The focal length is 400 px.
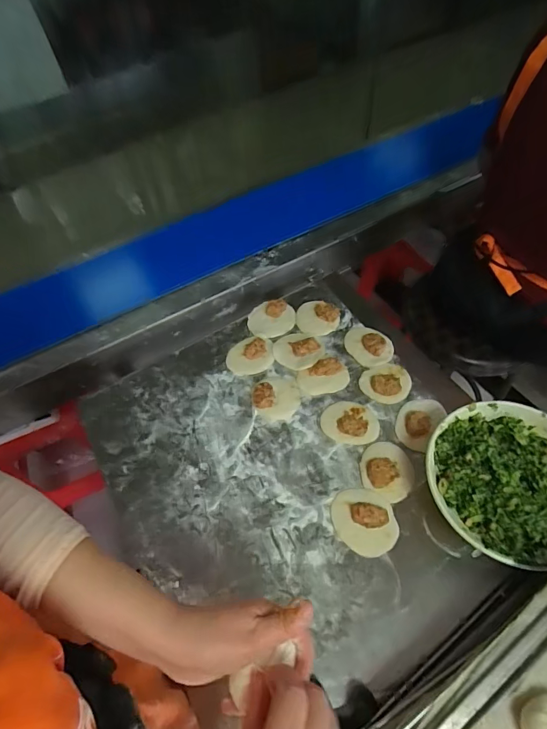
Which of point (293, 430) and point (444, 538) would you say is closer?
point (444, 538)

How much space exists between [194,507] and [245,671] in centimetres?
32.5

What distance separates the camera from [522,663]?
41.3 centimetres

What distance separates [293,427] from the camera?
0.694 m

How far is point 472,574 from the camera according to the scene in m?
0.552

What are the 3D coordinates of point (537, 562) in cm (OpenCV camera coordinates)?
(32.4, 24.3, 48.9)

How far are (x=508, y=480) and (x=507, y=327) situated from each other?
405mm

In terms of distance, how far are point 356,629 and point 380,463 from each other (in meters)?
0.225

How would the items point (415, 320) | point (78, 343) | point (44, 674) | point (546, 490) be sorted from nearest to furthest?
point (44, 674), point (546, 490), point (78, 343), point (415, 320)

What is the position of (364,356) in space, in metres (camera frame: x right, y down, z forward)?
(0.172, -0.015, 0.753)

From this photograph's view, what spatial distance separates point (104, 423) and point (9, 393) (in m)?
0.186

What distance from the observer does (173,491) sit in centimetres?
64.1

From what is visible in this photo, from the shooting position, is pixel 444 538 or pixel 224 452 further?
pixel 224 452

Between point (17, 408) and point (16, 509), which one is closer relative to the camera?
point (16, 509)

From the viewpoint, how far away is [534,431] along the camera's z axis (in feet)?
1.921

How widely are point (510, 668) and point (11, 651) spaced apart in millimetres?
461

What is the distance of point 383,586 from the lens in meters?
0.555

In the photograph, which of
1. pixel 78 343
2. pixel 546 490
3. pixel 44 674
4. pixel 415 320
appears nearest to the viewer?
pixel 44 674

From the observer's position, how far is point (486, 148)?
0.778 meters

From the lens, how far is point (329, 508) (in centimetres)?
61.8

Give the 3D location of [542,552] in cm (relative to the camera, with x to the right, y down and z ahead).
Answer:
(33.9, 23.7, 50.2)

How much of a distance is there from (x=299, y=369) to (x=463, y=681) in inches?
19.21

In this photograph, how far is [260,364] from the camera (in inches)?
30.00
